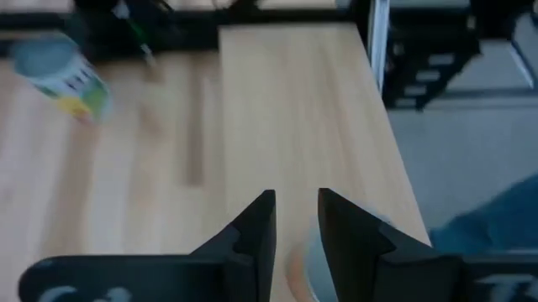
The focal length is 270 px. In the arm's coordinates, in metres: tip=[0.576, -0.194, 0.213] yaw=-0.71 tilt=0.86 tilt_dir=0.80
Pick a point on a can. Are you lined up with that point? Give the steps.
Can: pixel (51, 63)
Going straight down, the gripper lands at: (267, 266)
Error right in the image: about -0.240 m
Error up in the image: about 0.192 m
Image right, in the arm's axes = (cos(yaw), sin(yaw)) = (cos(-0.71), sin(-0.71)) = (0.758, -0.652)
Image up, in the arm's axes = (-sin(yaw), cos(yaw)) = (0.652, 0.758)
Move = error right * image right + error up * image up = -0.240 * (0.758, -0.652) + 0.192 * (0.652, 0.758) = (-0.057, 0.302) m
Target = tip + move = (0.576, -0.194) + (-0.057, 0.302) = (0.519, 0.108) m
Distance to move = sqrt((-0.057)^2 + 0.302^2) = 0.307 m
Lined up (within 0.02 m)? 0.307 >= 0.02, so no
